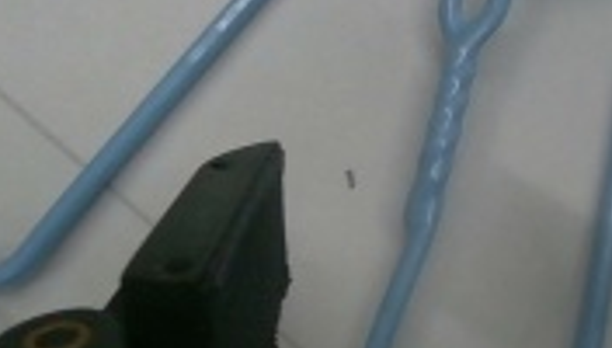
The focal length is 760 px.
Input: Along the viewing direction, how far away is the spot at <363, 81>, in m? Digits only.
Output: 0.14
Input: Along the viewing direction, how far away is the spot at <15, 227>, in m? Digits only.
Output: 0.15
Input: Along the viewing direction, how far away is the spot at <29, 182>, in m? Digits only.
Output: 0.15
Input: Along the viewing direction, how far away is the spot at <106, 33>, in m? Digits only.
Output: 0.15
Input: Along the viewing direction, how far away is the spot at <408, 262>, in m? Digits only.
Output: 0.13
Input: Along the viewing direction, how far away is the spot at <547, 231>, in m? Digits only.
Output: 0.13
